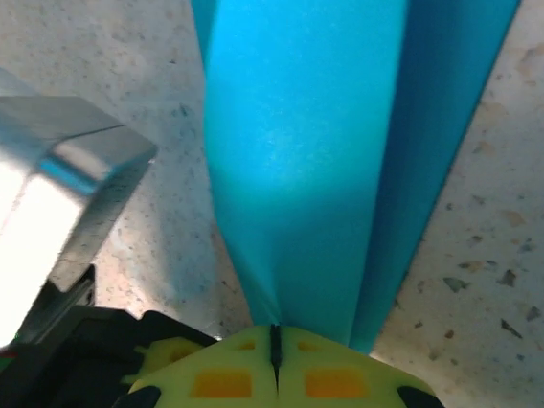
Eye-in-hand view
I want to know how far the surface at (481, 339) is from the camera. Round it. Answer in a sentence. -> From where the picture was taken, the surface at (481, 339) is about 3 inches away.
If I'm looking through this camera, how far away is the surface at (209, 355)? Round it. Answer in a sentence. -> The distance between the lens and the surface at (209, 355) is 3 inches.
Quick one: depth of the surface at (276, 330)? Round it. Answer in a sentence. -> The surface at (276, 330) has a depth from the camera of 3 inches.
